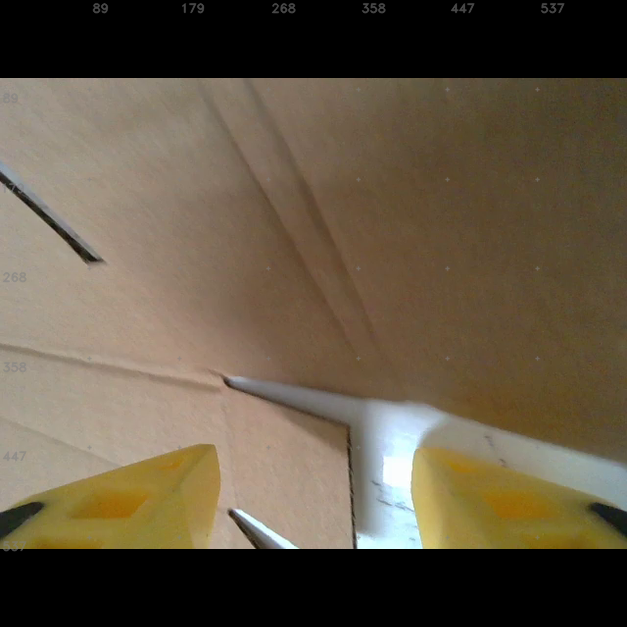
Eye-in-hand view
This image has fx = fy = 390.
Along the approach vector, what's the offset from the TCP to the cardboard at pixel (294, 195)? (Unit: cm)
roughly 3.1cm
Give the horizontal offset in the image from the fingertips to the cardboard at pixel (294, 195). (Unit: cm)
left: 0.6cm
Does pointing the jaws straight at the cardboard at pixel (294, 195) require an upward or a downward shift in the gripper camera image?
up
